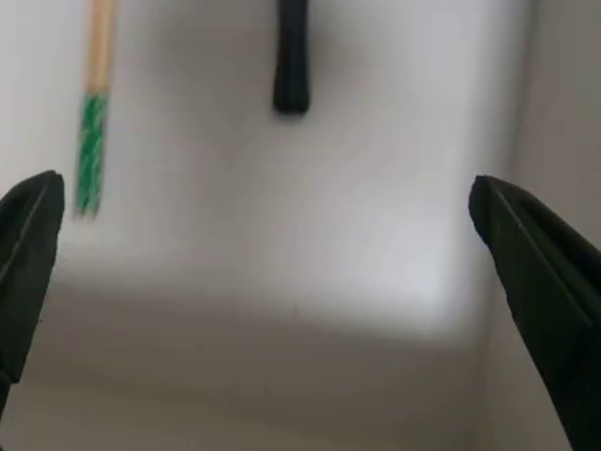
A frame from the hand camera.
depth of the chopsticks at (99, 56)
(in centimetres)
31.0
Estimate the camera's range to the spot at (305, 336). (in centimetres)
32.7
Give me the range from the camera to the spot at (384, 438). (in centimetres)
33.5
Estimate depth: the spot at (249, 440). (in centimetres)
30.6
